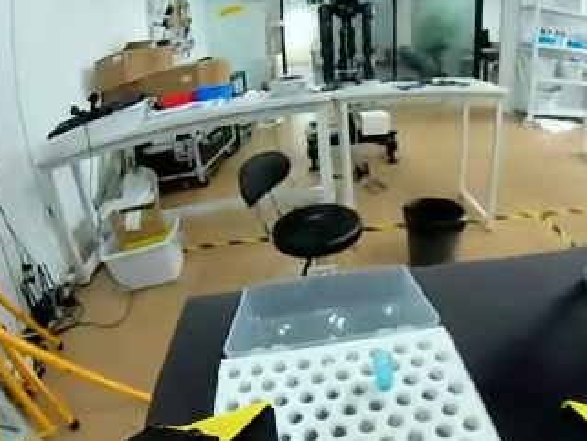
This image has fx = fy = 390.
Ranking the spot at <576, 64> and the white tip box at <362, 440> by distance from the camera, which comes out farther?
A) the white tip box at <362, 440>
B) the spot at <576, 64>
B
